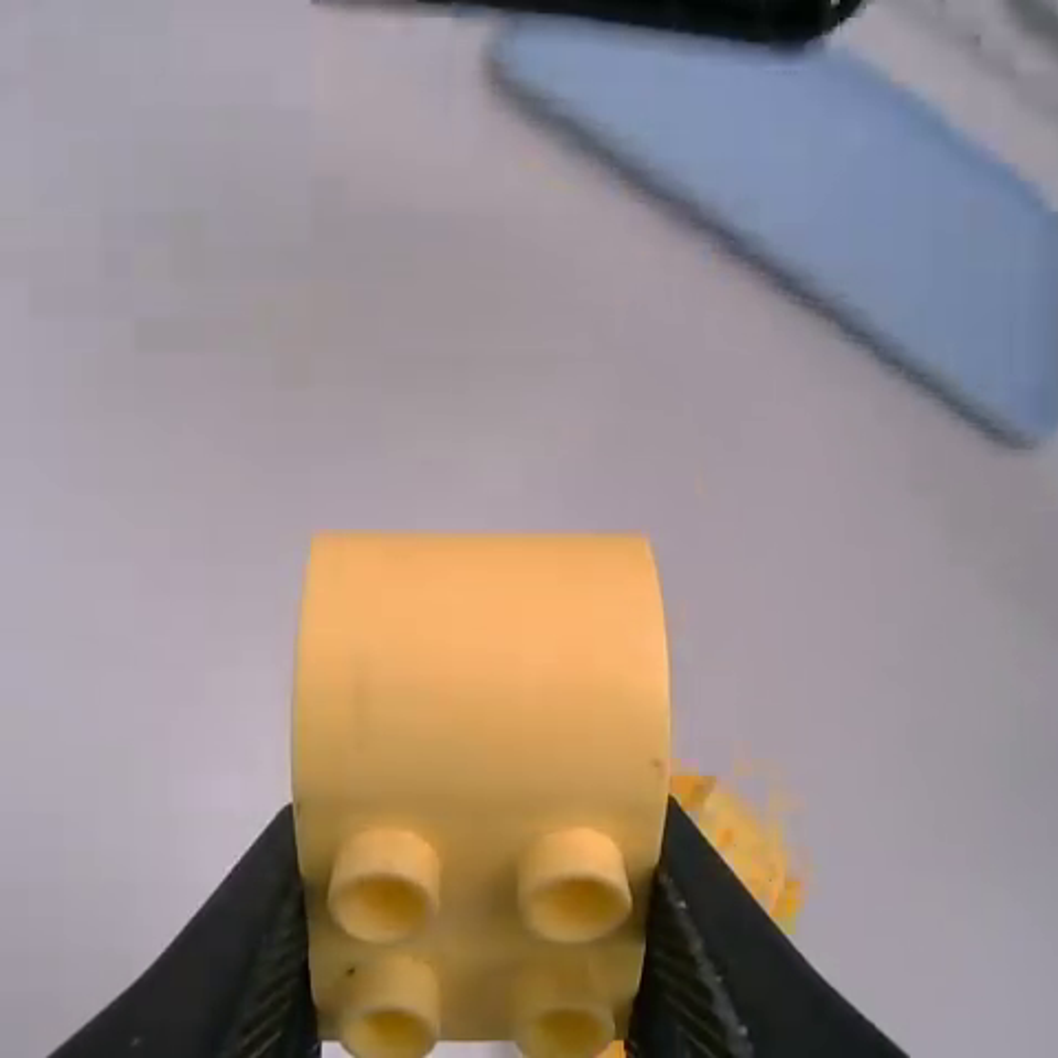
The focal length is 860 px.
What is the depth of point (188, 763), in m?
0.249
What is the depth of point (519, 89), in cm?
46.6
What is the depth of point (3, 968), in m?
0.210
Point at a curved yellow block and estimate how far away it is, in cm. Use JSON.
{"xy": [483, 715], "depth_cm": 7.6}
